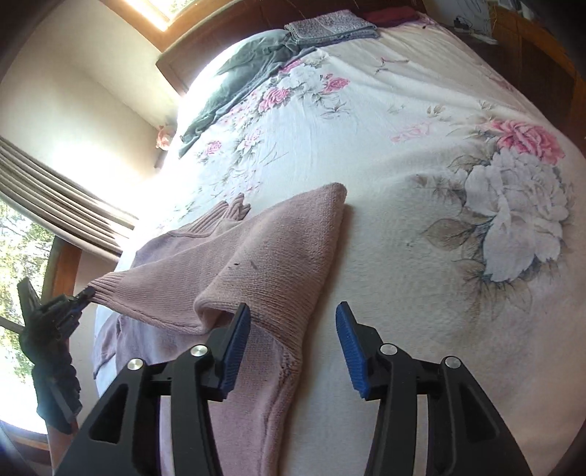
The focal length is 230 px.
Query: For the surface at <149, 148> and the surface at <202, 220>, whose distance to the camera is larger? Use a full sentence.
Result: From the camera's viewpoint, the farther of the surface at <149, 148> and the surface at <202, 220> is the surface at <149, 148>.
Query: how far away is the surface at <334, 230> from the camera in this shot
Round it. Use a full sentence.
Result: The distance between the lens and the surface at <334, 230> is 0.19 metres.
Query: I need to know which is nearer the camera, the surface at <258, 110> or the surface at <225, 207>. Use a full sentence.
Result: Measured from the camera, the closer of the surface at <258, 110> and the surface at <225, 207> is the surface at <225, 207>.
